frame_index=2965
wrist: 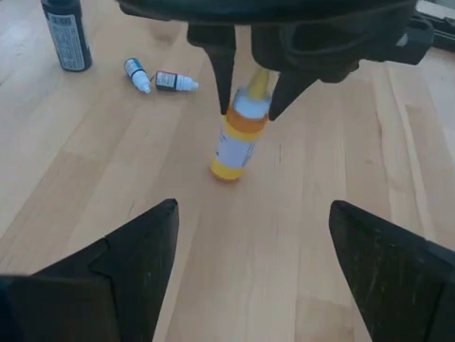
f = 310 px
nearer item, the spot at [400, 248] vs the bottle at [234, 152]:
The spot at [400, 248].
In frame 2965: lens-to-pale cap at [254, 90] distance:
23 centimeters.
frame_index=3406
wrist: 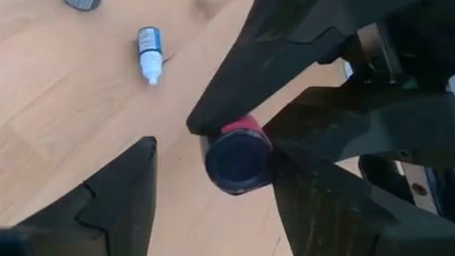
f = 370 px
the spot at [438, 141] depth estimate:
14 centimeters.
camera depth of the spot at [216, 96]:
12 centimeters.
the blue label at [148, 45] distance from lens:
29 centimeters.
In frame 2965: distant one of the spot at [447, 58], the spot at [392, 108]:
The spot at [447, 58].
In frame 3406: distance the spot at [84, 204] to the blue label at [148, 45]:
24 centimeters.
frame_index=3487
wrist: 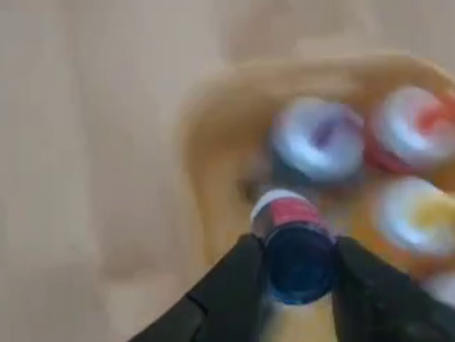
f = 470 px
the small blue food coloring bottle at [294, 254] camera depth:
10 centimeters.
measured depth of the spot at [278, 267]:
10 centimeters.
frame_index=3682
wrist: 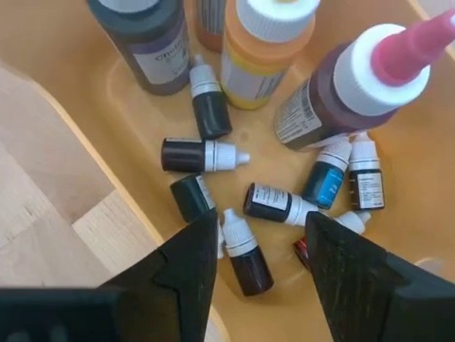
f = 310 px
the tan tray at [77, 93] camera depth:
17 centimeters.
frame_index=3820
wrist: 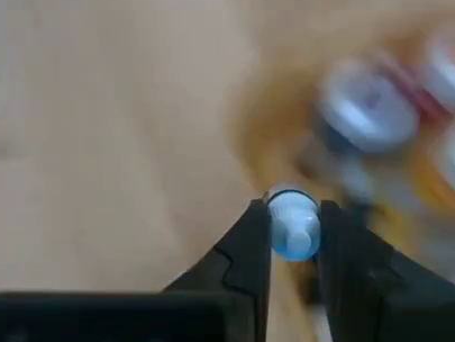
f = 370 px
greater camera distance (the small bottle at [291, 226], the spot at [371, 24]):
The spot at [371, 24].
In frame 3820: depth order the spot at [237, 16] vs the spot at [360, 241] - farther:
The spot at [237, 16].
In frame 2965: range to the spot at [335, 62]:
14 centimeters.
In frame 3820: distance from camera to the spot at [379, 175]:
21 centimeters.
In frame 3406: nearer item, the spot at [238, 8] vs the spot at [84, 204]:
The spot at [84, 204].
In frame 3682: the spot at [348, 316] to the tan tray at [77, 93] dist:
16 centimeters.
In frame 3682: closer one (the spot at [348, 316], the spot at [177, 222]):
The spot at [348, 316].
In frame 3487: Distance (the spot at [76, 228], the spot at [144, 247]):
4 centimeters.
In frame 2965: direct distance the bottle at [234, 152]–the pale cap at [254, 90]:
6 centimeters.
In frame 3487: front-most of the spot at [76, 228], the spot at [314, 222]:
The spot at [314, 222].
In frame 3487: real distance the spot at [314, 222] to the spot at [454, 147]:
13 centimeters.
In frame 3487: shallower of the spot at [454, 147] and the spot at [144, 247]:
The spot at [454, 147].
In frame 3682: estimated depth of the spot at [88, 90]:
18 centimeters.
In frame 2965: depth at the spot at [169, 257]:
9 centimeters.
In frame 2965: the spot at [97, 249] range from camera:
7 centimeters.
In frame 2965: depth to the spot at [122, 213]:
26 centimeters.
